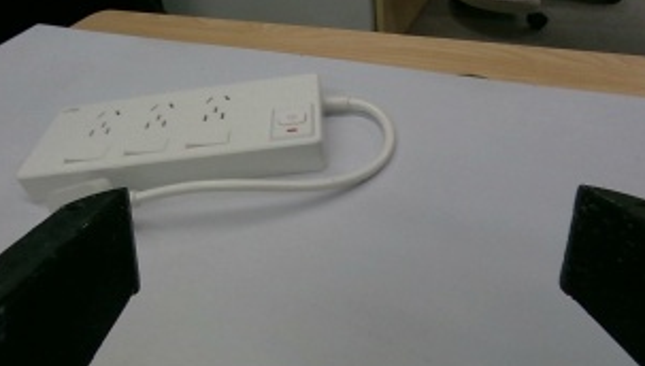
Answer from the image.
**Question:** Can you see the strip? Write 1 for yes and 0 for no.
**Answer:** 1

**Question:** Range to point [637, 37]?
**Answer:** 149.0 cm

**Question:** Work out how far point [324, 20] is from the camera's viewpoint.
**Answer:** 159.5 cm

